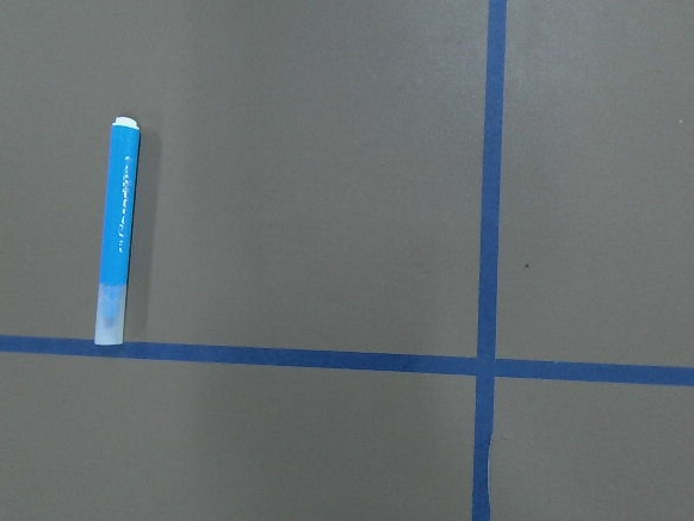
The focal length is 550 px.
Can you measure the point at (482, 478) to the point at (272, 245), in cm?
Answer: 18
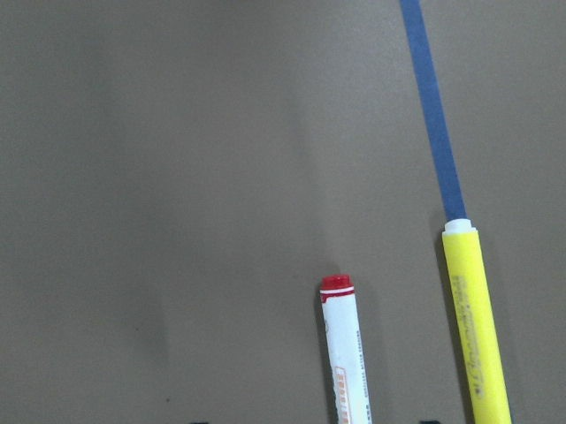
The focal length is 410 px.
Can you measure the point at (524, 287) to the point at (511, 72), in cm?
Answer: 11
